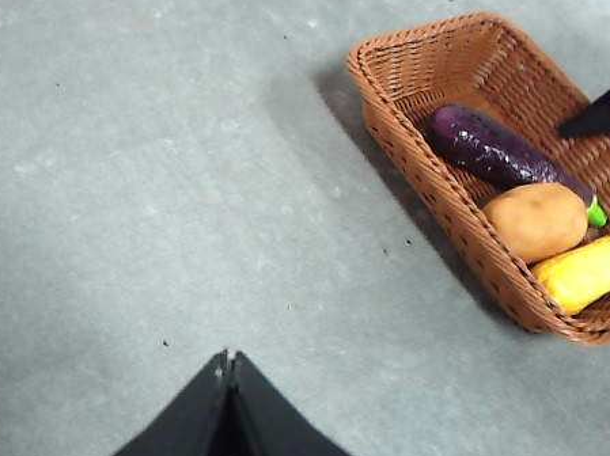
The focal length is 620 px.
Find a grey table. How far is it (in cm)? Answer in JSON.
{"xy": [56, 193], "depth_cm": 44.9}
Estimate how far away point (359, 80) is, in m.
0.489
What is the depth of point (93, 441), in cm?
36.3
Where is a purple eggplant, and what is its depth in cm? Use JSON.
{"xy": [491, 145], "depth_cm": 49.6}
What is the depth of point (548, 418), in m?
0.432
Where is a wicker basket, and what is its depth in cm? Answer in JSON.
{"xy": [423, 179], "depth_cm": 47.6}
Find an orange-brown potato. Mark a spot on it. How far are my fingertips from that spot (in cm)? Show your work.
Where the fingertips would meet: pixel (228, 372), depth: about 13.3 cm
Orange-brown potato: pixel (535, 220), depth: about 43.8 cm
Ahead = object depth - fingertip depth = 43.8 - 13.3 = 30.5 cm
Right of the fingertips: about 21.7 cm
Down from the fingertips: about -4.6 cm
Total distance = sqrt(ahead^2 + right^2 + down^2) = sqrt(30.5^2 + 21.7^2 + (-4.6)^2) = 37.7 cm
